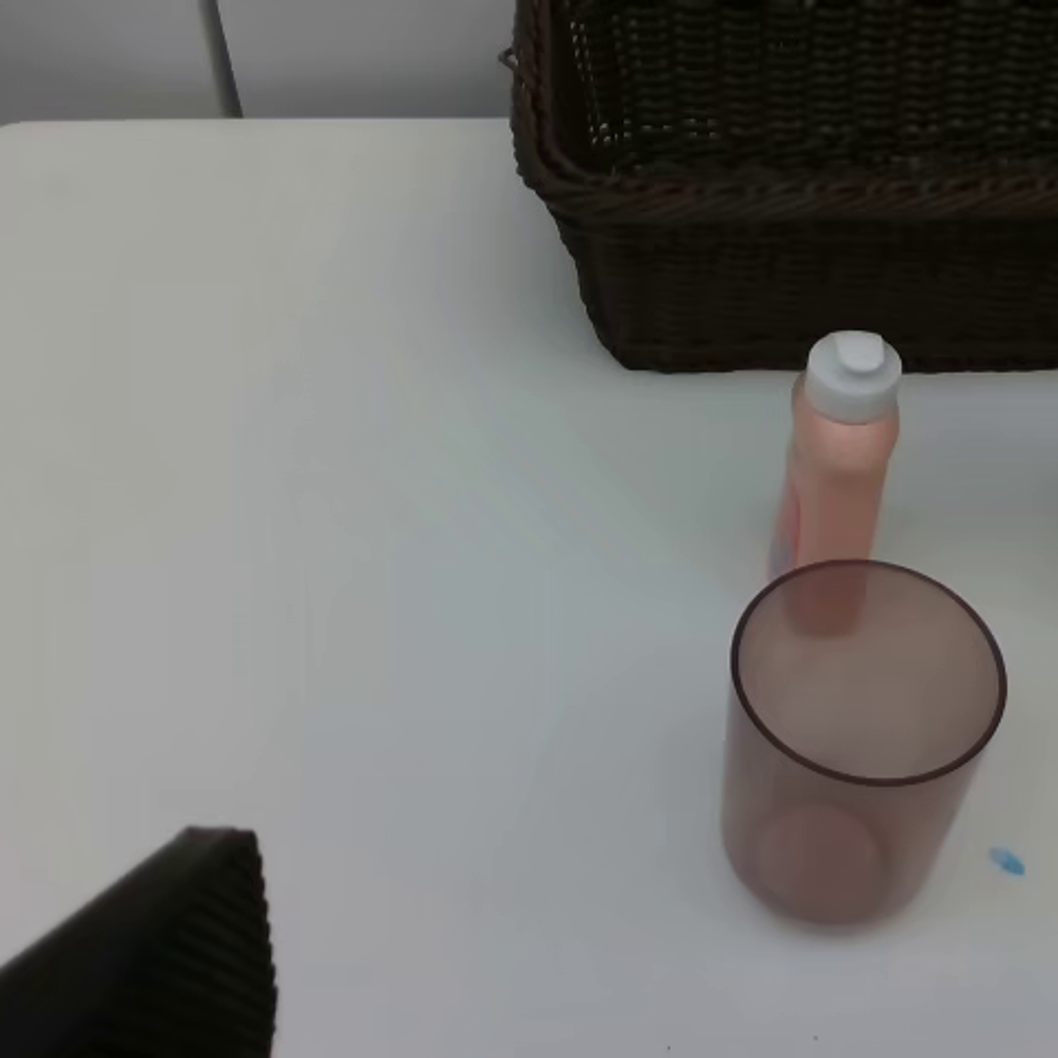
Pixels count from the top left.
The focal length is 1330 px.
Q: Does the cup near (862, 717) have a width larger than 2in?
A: Yes
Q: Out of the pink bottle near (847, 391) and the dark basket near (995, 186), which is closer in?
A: pink bottle
